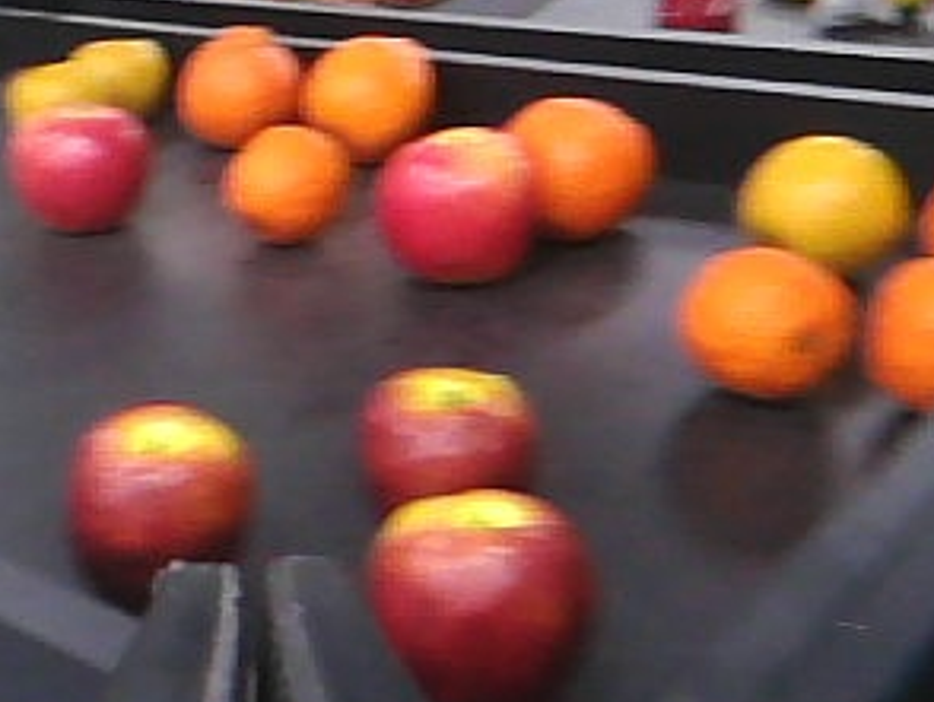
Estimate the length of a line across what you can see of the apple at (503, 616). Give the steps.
Real size ≈ 7.6 cm
Edges: (420, 500), (557, 691)
Size in pixels = √((557 − 420)² + (691 − 500)²) = 235 px
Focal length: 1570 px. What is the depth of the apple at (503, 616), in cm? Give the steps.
Depth = focal length × real size / size in pixels = 1570 × 7.6 / 235 = 50.8 cm
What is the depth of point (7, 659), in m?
0.51
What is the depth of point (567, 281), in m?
0.93
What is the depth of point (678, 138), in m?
1.09
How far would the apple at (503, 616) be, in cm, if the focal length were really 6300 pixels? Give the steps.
Depth = focal length × real size / size in pixels = 6300 × 7.6 / 235 = 203.7 cm
